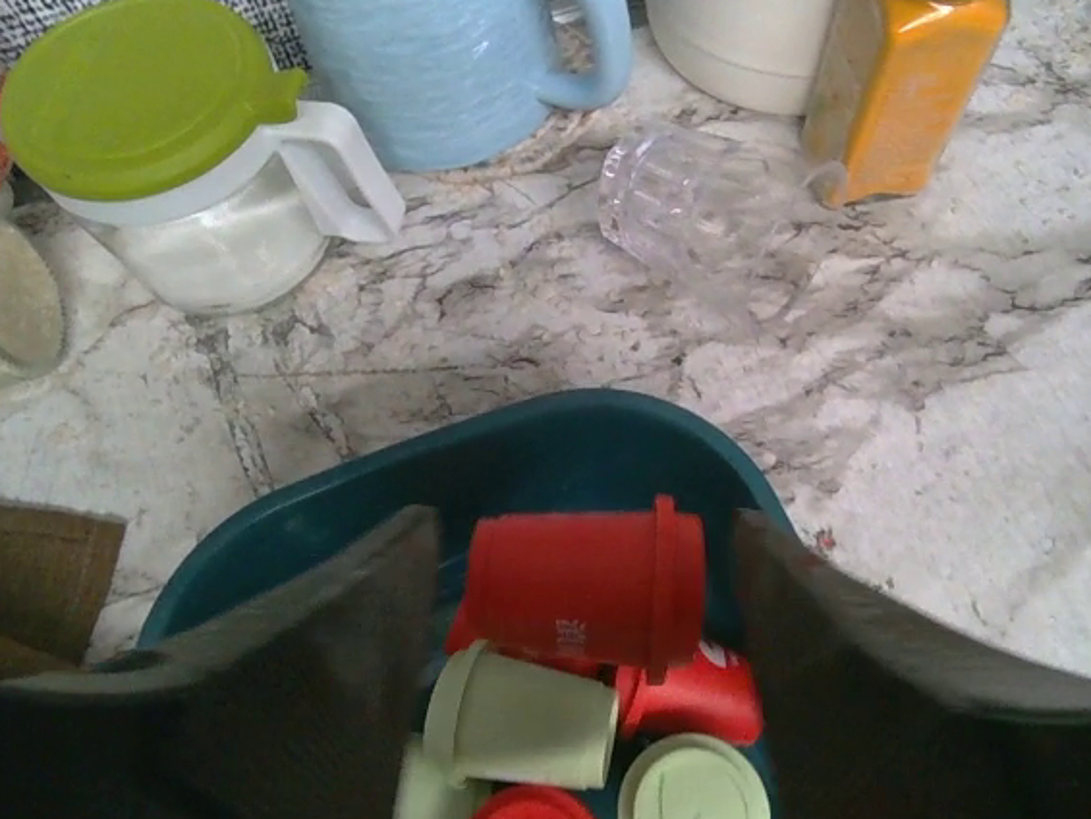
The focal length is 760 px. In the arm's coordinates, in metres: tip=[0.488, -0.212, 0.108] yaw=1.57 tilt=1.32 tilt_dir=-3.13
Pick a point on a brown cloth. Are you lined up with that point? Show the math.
Brown cloth: at (45, 561)
Where the gripper would land, going straight down: (560, 524)
Error right in the picture: about -0.182 m
Error up in the picture: about 0.022 m (as if seen from straight overhead; perspective puts the point's pixel below the landing spot)
Picture right, in the arm's axes = (cos(yaw), sin(yaw)) = (cos(1.57), sin(1.57)) = (0.001, 1.000)
Picture up, in the arm's axes = (-sin(yaw), cos(yaw)) = (-1.000, 0.001)
Move = error right * picture right + error up * picture up = -0.182 * (0.001, 1.000) + 0.022 * (-1.000, 0.001) = (-0.022, -0.182) m
Goal = tip + move = (0.488, -0.212) + (-0.022, -0.182) = (0.466, -0.394) m
Length of the move = sqrt((-0.022)^2 + (-0.182)^2) = 0.183 m
Lined up (within 0.02 m)? 0.183 >= 0.02, so no
